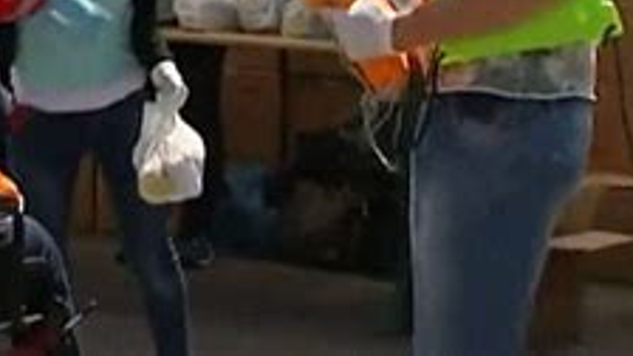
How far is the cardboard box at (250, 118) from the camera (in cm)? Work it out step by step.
Endpoints: (253, 71), (253, 161)
Real span ≈ 32.2 cm
Span in pixels = 161 - 71 = 90 px
Focal length ≈ 2980 px
Distance from the camera = focal length * real span / span in pixels = 2980 * 32.2 / 90 = 1066.2 cm
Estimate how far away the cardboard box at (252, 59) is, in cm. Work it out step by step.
Endpoints: (225, 60), (279, 60)
Real span ≈ 19.1 cm
Span in pixels = 279 - 225 = 54 px
Distance from the camera = focal length * real span / span in pixels = 2980 * 19.1 / 54 = 1054.0 cm
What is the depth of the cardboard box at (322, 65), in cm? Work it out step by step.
Endpoints: (287, 62), (347, 65)
Real span ≈ 21.2 cm
Span in pixels = sqrt((347 - 287)^2 + (65 - 62)^2) = 60 px
Distance from the camera = focal length * real span / span in pixels = 2980 * 21.2 / 60 = 1052.9 cm
